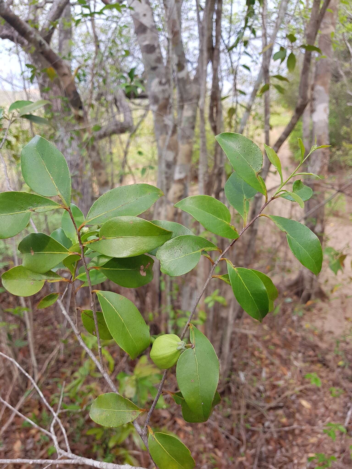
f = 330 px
Width-wise, the green leaf near (198, 374) comes in at 3 cm.
The green fruit near (166, 350) is roughly 2 cm across.
Physically, the green leaf near (198, 374) is about 7 cm in length.
